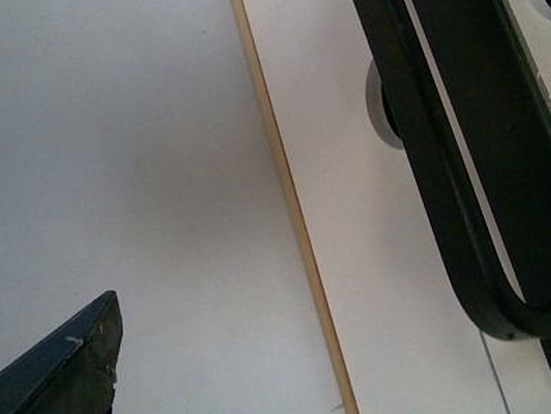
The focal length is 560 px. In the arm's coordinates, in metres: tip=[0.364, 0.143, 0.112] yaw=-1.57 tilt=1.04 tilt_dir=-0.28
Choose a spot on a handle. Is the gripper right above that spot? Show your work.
Handle: pixel (435, 106)
Spot straight below the gripper: (141, 390)
Gap right in the picture ≈ 0.033 m
Gap up in the picture ≈ 0.057 m
Picture right, in the arm's axes = (cos(yaw), sin(yaw)) = (cos(-1.57), sin(-1.57)) = (0.001, -1.000)
Picture up, in the arm's axes = (-sin(yaw), cos(yaw)) = (1.000, 0.001)
Move = gap right × picture right + gap up × picture up = 0.033 × (0.001, -1.000) + 0.057 × (1.000, 0.001) = (0.057, -0.033) m
Target = tip + move = (0.364, 0.143) + (0.057, -0.033) = (0.421, 0.110) m
Distance to move = √(0.057² + (-0.033)²) = 0.066 m
Lined up (within 0.02 m)? 0.066 ≥ 0.02, so no
